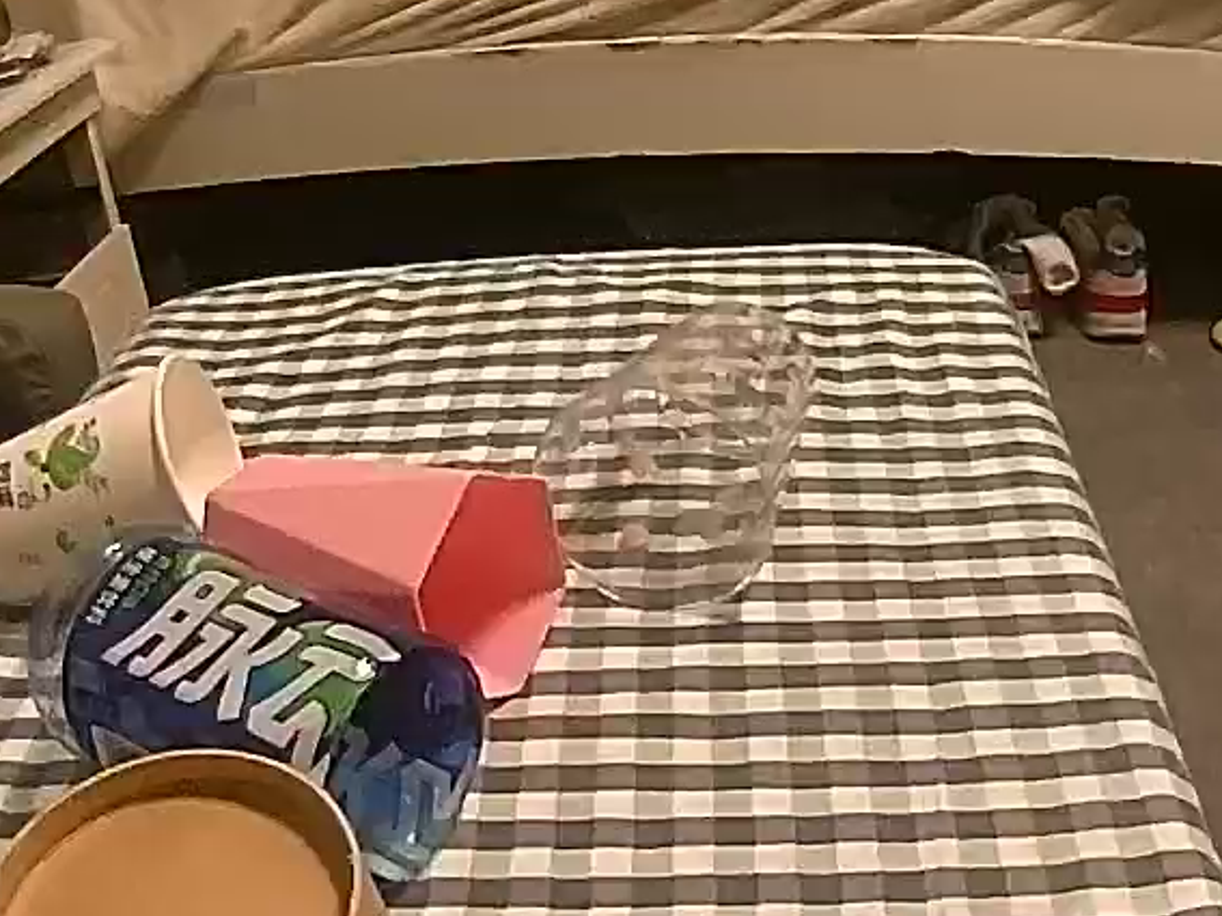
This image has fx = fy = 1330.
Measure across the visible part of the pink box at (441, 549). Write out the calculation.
Real size: about 9.7 cm
Opposite edges: (266, 455), (557, 611)
Size in the image = sqrt((557 - 266)^2 + (611 - 455)^2) = 330 px
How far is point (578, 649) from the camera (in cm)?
38.5
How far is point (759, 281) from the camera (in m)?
0.570
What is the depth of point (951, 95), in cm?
135.8
